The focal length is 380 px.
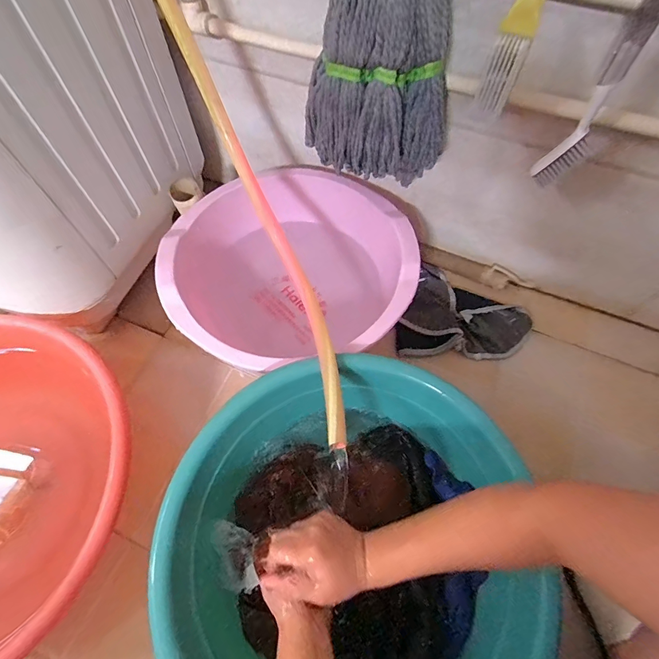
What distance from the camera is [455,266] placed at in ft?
2.551

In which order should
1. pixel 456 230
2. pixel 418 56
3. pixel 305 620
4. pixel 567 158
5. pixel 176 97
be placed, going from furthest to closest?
1. pixel 456 230
2. pixel 176 97
3. pixel 567 158
4. pixel 418 56
5. pixel 305 620

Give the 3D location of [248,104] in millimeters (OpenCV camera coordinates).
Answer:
(-149, -417, 701)

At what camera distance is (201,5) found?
0.544 m

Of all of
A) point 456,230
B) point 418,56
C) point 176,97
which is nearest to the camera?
point 418,56

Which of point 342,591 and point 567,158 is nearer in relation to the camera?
point 342,591

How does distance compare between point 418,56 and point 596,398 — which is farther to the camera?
point 596,398

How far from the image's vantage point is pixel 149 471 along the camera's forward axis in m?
0.697

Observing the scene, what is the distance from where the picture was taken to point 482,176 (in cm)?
60.7

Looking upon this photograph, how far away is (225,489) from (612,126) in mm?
696

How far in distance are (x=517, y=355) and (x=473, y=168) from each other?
34.8 cm

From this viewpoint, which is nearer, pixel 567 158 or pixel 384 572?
pixel 384 572

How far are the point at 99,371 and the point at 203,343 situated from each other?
144mm

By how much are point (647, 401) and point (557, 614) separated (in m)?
0.476

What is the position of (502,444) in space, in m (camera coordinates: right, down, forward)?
(0.211, 0.141, 0.463)

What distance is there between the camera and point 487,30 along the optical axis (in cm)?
43.2

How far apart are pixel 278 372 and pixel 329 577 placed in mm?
256

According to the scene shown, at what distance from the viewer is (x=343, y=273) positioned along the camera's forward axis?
75.4cm

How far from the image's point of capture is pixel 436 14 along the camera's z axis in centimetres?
38.5

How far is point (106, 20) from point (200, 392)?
578 mm

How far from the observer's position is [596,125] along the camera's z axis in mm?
492

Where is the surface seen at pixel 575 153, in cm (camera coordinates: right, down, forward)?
(30.8, -22.0, 47.5)

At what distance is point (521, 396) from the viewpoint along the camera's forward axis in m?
0.675
